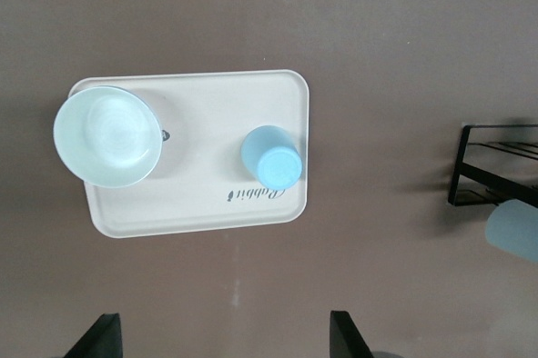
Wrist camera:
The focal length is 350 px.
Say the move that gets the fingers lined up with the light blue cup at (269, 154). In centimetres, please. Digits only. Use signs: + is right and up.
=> (3.3, 7.6)
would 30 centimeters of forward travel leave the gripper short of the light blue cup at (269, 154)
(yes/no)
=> no
